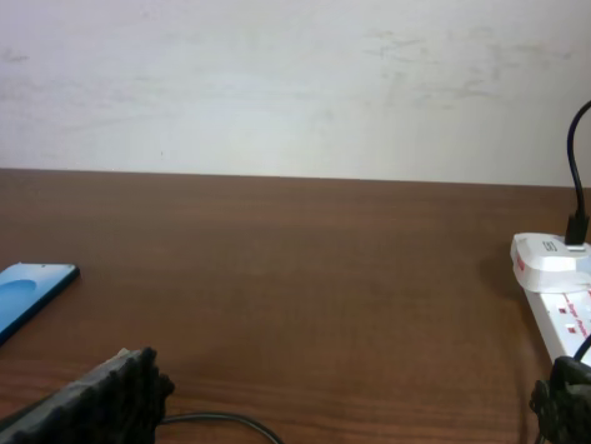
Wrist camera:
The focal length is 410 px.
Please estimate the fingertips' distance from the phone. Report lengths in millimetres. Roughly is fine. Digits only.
422
